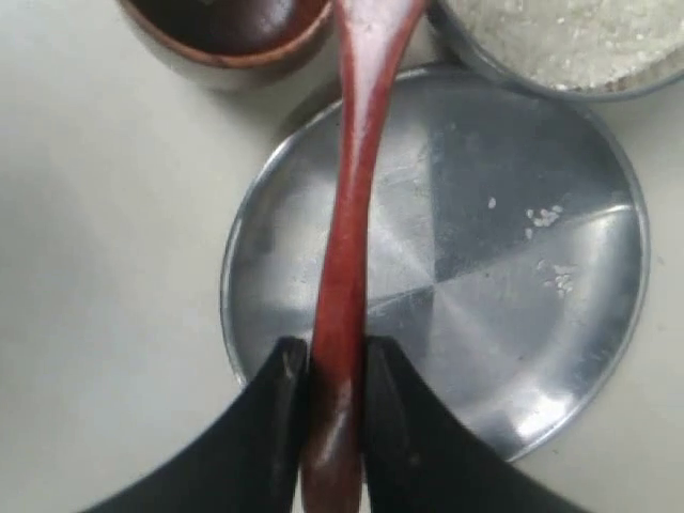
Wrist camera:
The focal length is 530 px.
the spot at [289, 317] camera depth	24.5cm
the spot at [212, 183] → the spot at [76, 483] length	15.5cm
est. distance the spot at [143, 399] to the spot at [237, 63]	17.0cm
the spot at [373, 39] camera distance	10.3cm
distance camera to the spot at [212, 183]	22.8cm
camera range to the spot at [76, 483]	24.7cm
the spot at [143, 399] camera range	24.4cm
